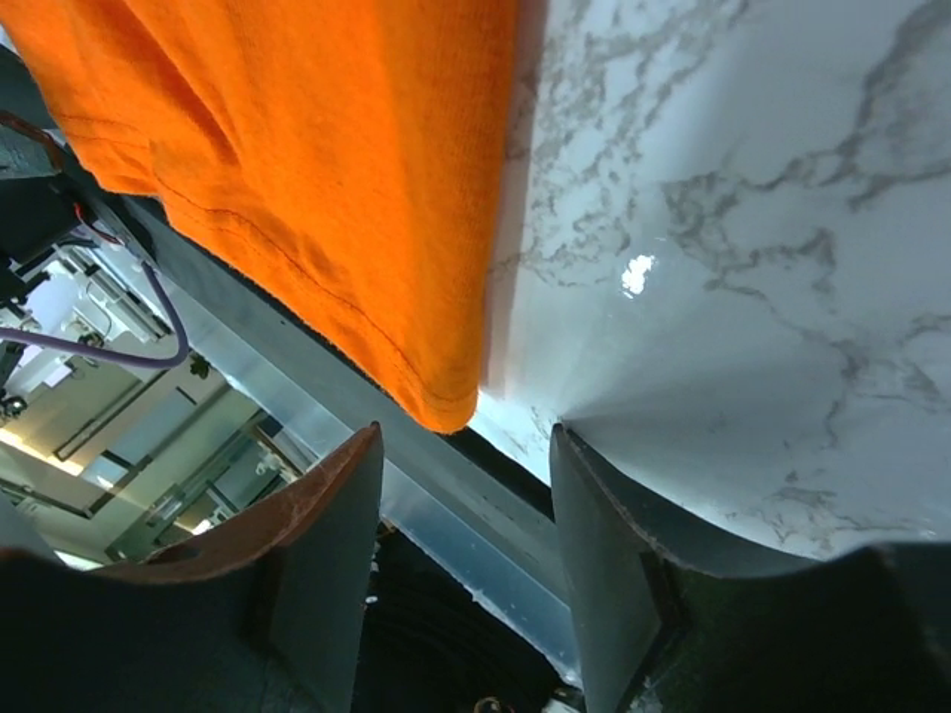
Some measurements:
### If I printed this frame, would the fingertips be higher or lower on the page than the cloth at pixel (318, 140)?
lower

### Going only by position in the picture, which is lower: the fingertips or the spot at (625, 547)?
the spot at (625, 547)

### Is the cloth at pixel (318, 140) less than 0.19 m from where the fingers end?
yes

